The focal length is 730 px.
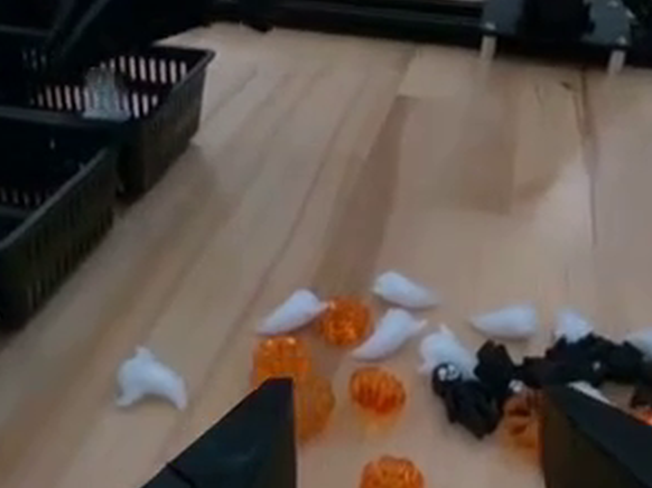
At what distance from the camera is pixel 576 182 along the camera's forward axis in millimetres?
431

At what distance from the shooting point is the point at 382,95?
0.534 metres

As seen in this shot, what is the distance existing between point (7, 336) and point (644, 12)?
533 millimetres

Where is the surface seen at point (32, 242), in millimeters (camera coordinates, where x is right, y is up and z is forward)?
(-120, 0, 309)

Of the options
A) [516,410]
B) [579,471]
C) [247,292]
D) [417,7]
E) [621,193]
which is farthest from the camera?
[417,7]

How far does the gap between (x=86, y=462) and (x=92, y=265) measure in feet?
0.408

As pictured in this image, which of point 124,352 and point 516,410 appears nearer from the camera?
point 516,410

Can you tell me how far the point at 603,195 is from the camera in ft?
1.372

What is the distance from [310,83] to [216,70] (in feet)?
0.247

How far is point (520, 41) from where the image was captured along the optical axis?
59.6 cm

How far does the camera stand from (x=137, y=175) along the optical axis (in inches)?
15.83

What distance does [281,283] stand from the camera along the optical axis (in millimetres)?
351

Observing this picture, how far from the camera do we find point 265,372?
0.970 ft

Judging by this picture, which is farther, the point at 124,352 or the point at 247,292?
the point at 247,292

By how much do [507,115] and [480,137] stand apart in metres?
0.045

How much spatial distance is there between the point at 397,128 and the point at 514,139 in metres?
0.077

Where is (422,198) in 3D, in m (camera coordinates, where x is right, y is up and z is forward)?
(0.056, 0.026, 0.417)

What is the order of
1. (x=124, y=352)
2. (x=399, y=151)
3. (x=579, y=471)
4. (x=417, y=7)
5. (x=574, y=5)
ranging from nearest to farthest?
(x=579, y=471)
(x=124, y=352)
(x=399, y=151)
(x=574, y=5)
(x=417, y=7)

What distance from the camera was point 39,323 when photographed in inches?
13.00

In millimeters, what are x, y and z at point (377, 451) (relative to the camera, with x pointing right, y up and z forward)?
(19, -77, 265)

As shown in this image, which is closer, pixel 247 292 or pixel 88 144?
pixel 247 292

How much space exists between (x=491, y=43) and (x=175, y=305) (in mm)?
380

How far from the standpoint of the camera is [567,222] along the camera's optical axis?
393mm
